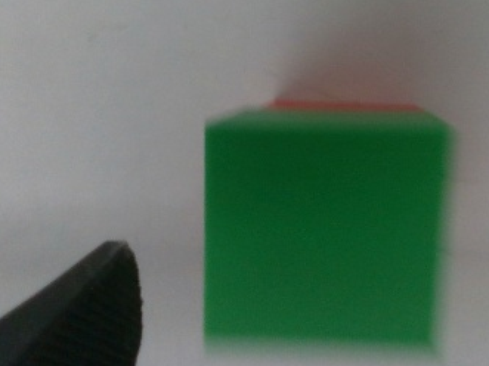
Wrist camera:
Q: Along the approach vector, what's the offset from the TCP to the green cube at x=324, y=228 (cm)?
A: Estimated 1.4cm.
